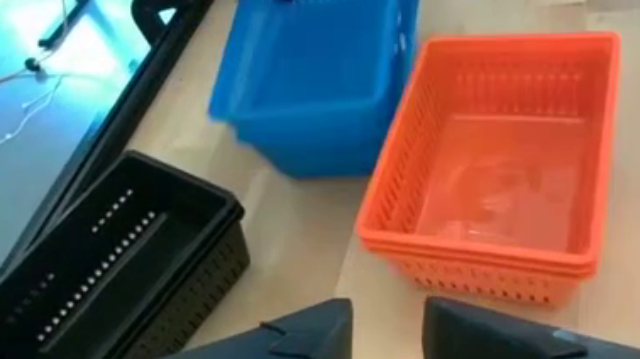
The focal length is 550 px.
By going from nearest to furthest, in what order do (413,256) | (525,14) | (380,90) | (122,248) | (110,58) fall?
(413,256), (380,90), (122,248), (525,14), (110,58)

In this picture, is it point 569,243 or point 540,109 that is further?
point 540,109

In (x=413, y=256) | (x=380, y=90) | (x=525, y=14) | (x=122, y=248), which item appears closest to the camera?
(x=413, y=256)

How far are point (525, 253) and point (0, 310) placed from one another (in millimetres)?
308

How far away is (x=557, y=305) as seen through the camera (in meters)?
0.283

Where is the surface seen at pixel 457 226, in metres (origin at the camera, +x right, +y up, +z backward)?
(0.085, -0.029, -0.335)

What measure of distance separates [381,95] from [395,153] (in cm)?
3.9

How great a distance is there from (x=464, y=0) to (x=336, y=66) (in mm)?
174

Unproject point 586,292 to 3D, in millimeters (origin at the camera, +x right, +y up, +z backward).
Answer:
(147, -62, -292)

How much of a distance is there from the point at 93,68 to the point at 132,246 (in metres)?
2.295

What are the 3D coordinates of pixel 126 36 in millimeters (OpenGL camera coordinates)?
(-878, 643, -2580)

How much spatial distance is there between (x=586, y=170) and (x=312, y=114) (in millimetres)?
165

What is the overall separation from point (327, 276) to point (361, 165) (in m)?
0.083

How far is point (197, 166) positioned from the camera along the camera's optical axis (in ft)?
1.523

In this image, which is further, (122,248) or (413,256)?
(122,248)

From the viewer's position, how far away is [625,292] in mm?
285

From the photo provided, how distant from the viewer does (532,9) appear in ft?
1.539

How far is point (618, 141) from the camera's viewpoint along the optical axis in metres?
0.353

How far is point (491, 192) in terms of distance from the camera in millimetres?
344

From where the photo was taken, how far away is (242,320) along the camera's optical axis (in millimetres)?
349

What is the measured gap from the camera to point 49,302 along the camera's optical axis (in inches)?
13.99

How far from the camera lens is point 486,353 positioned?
0.247 feet
